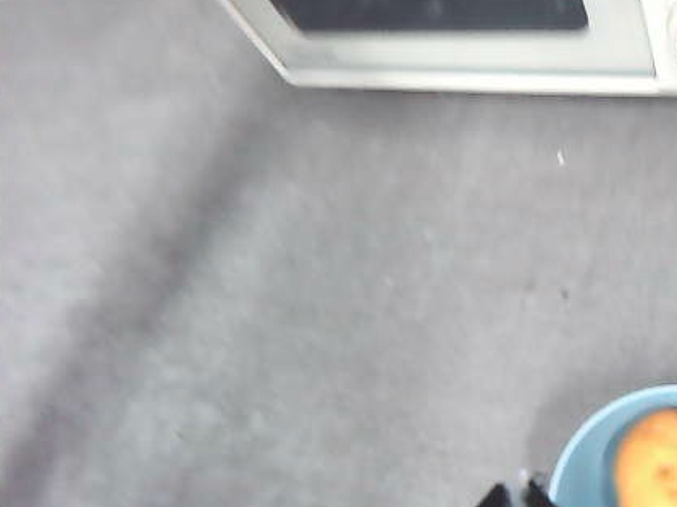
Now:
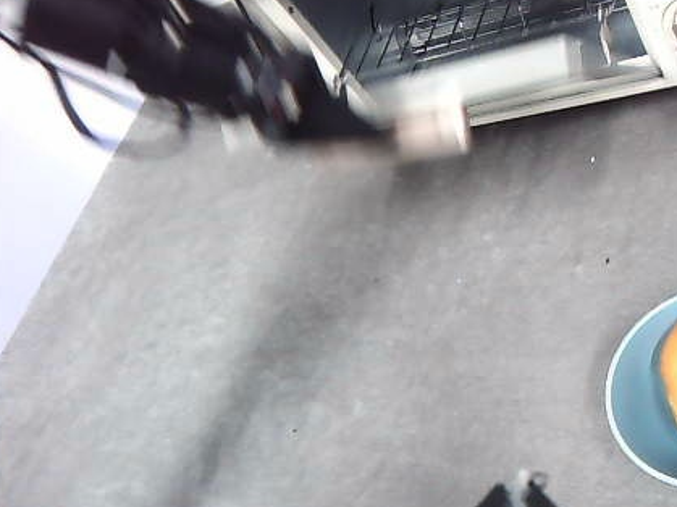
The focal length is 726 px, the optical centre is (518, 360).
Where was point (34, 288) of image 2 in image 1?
out of view
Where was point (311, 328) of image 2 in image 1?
[207, 306]
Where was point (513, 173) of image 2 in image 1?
[465, 156]
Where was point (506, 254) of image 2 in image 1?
[448, 261]
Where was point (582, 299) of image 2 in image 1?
[530, 339]
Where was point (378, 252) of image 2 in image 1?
[296, 224]
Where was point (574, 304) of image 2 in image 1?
[520, 343]
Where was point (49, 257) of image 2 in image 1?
out of view
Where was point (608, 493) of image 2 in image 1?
out of view
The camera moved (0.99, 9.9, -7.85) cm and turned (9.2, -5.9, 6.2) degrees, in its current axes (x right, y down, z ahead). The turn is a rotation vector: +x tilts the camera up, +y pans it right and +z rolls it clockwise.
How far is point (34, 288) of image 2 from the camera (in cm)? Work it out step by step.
Same point in image 1: out of view, so can't triangulate
Depth by eye ~ 94.5 cm
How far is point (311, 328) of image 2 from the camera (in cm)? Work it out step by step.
Same point in image 1: (207, 306)
Lens distortion: small
Without the rotation = (207, 306) rotated by (-9.2, 5.9, -6.2) degrees = (293, 451)
Shift in y = 451 - 328 = 123 px
Pixels from centre = 451 - 360 = 91 px
Depth = (focal length * move down - pixels from centre * move ahead) / shift = (726 * 9.9 - 91 * (-7.85)) / 123 = (7187.4 - (-714.35)) / 123 = 7901.75 / 123 = 64.2 cm
